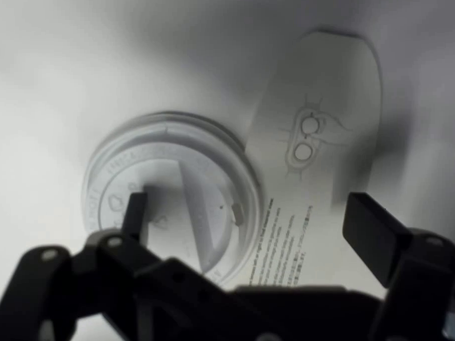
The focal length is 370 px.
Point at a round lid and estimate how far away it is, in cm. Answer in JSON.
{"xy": [172, 157], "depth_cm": 18.2}
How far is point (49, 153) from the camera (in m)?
0.189
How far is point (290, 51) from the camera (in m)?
0.168
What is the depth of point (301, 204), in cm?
18.4
